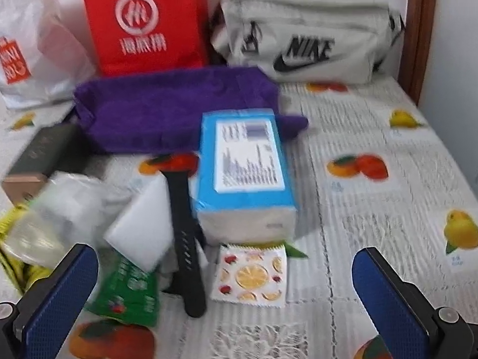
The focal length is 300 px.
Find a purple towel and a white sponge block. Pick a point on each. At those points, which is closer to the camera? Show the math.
Purple towel: pixel (153, 113), depth ≈ 50.3 cm
White sponge block: pixel (143, 235), depth ≈ 25.4 cm
Comparison: 25.4 < 50.3
Answer: white sponge block
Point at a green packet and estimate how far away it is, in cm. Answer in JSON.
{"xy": [126, 298], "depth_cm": 24.4}
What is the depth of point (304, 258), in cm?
27.5
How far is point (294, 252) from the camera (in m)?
0.28
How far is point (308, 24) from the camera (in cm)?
50.1
